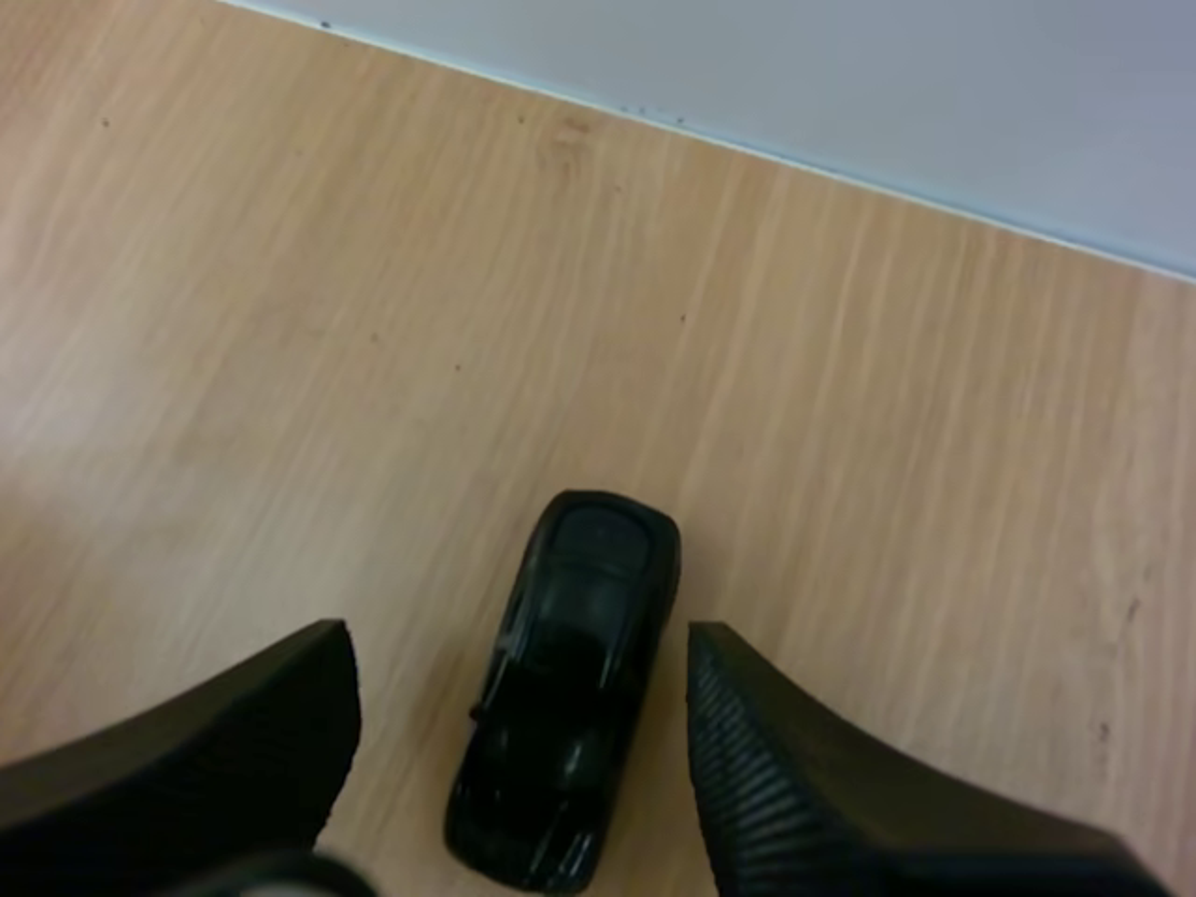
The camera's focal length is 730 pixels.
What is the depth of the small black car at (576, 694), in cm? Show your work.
Physical size ≈ 2.6 cm
Opposite edges: (489, 669), (638, 712)
Size in pixels = √((638 - 489)² + (712 - 669)²) = 155 px
Depth = focal length × physical size / size in pixels = 730 × 2.6 / 155 = 12.2 cm
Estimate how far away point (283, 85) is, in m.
0.18
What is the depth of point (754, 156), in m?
0.17
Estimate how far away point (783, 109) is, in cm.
15.1
